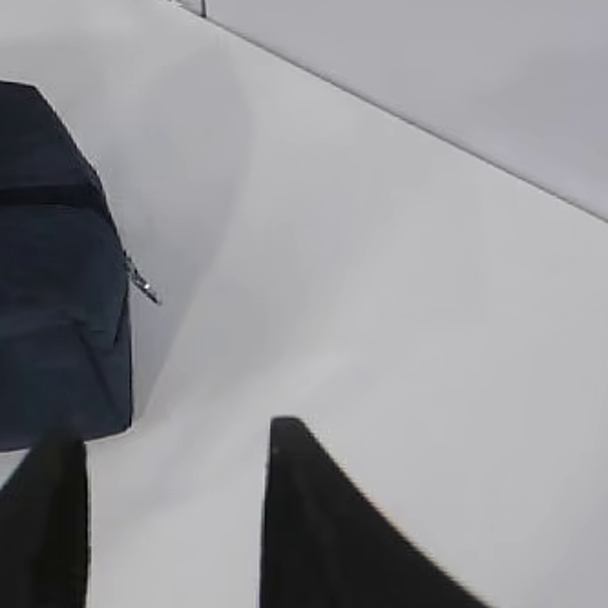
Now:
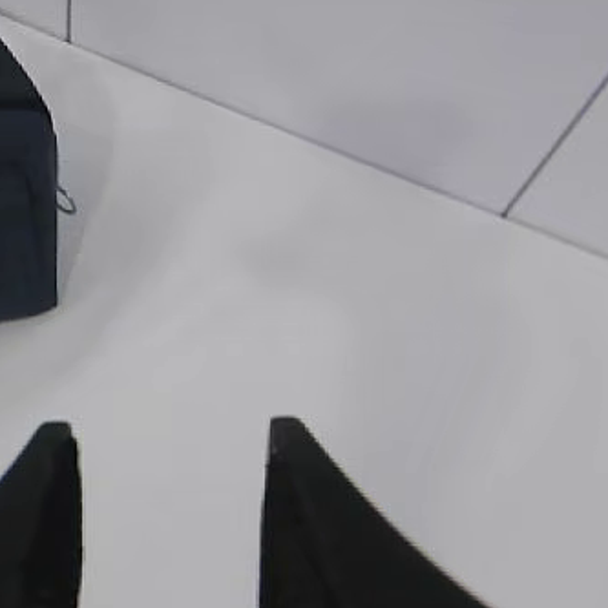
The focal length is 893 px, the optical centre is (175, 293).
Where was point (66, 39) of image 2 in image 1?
[199, 11]
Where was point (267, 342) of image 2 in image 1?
[420, 501]
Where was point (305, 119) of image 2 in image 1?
[525, 153]
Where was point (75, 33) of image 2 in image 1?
[210, 5]
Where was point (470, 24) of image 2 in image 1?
out of view
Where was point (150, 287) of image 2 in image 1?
[264, 397]
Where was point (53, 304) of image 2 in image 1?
[126, 426]
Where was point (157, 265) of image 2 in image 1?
[278, 363]
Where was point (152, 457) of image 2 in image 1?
out of view
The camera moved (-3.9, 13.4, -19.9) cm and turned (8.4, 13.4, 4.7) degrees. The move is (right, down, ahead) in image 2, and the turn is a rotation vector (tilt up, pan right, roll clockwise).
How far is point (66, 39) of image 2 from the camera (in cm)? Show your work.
Same point in image 1: (199, 11)
Lens distortion: small
With the camera's turn undone = (199, 11) rotated by (-8.4, -13.4, -4.7) degrees = (-28, 153)
Parallax in y = 153 - 39 = 114 px
Pixels from centre = 153 - 293 = -140 px
Depth = (focal length * move down - pixels from centre * move ahead) / parallax = (893 * 13.4 - (-140) * (-19.9)) / 114 = (11966.2 - 2786) / 114 = 9180.2 / 114 = 80.5 cm
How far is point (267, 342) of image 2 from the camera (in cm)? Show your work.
Same point in image 1: (420, 501)
Lens distortion: small
With the camera's turn undone = (420, 501) rotated by (-8.4, -13.4, -4.7) degrees = (233, 621)
Parallax in y = 621 - 342 = 279 px
Pixels from centre = 621 - 293 = 328 px
Depth = (focal length * move down - pixels from centre * move ahead) / parallax = (893 * 13.4 - 328 * (-19.9)) / 279 = (11966.2 - (-6527.2)) / 279 = 18493.4 / 279 = 66.3 cm
